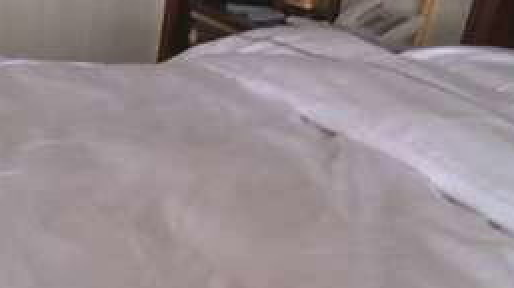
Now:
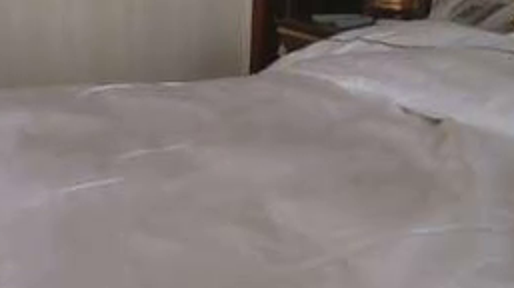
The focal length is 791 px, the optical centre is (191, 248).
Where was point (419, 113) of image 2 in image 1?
[316, 123]
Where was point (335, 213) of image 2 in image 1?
[228, 226]
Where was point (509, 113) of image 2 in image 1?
[397, 136]
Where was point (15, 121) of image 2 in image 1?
out of view
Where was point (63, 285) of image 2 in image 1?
out of view
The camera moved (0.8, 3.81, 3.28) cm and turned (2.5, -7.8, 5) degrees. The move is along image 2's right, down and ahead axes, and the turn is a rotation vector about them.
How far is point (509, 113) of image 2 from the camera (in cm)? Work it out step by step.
Same point in image 1: (397, 136)
Lens distortion: small
Without the rotation = (397, 136) rotated by (-2.5, 7.8, -5) degrees = (506, 144)
Disparity in y = 144 - 113 = 31 px
Pixels from centre = 144 - 248 = -104 px
Depth = (focal length × move down - pixels from centre × move ahead) / disparity = (791 × 3.81 - (-104) × 3.28) / 31 = (3013.71 - (-341.12)) / 31 = 3354.83 / 31 = 108.2 cm
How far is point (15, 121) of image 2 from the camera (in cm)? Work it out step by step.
Same point in image 1: out of view, so can't triangulate
Estimated depth ≈ 106.0 cm
